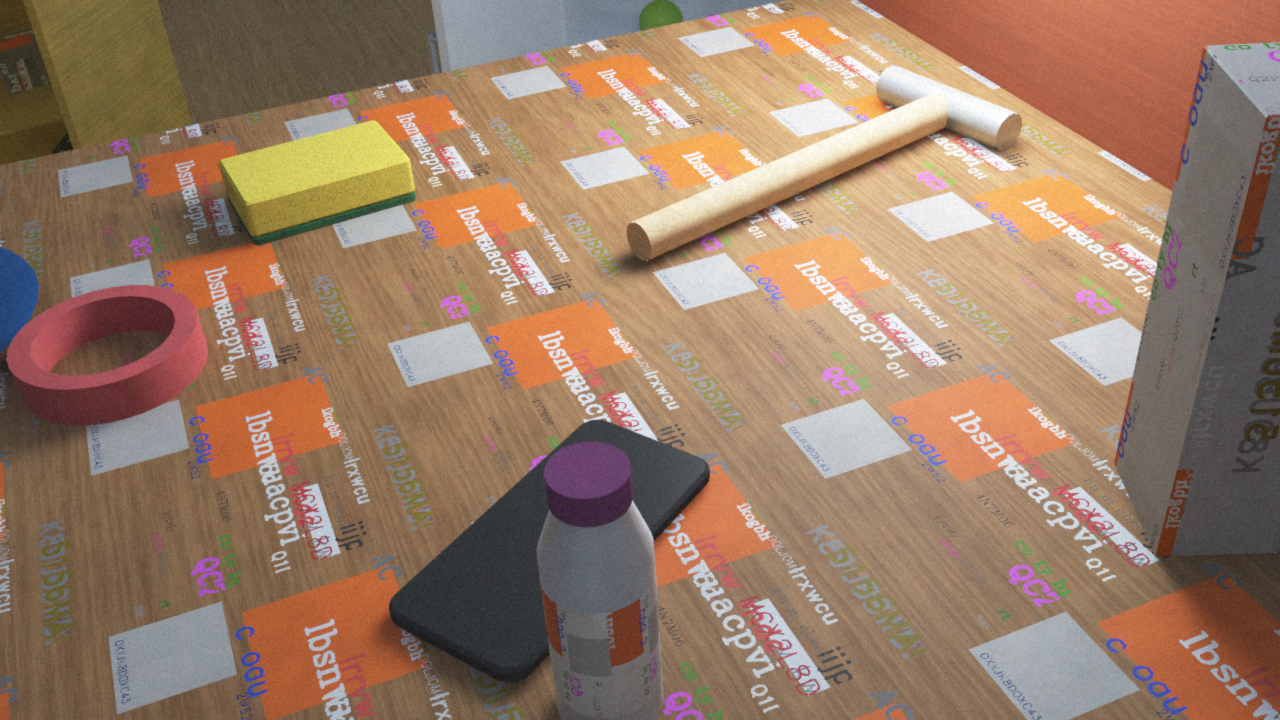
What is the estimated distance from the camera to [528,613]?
54.1 cm

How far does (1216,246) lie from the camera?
48.3 cm

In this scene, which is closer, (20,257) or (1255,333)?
(1255,333)

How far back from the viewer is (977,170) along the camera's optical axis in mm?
853

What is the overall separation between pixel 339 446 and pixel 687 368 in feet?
0.610

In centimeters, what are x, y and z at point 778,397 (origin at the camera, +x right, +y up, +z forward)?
(7.2, -1.9, 66.6)

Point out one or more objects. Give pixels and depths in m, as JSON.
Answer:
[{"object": "hammer", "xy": [829, 159], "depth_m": 0.834}]

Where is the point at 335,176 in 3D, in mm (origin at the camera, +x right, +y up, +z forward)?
(-195, 117, 824)

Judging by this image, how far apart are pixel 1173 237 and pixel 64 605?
501mm

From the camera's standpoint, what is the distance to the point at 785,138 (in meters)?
0.905

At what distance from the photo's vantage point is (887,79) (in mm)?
924

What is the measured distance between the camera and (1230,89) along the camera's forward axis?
0.466m

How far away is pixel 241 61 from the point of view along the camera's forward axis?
2.878 metres

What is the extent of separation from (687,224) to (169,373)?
0.307m

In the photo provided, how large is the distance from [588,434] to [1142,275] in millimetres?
342

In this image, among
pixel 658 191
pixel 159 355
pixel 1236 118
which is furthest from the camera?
pixel 658 191

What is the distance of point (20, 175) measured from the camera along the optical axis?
921 mm

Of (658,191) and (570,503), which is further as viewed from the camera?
(658,191)
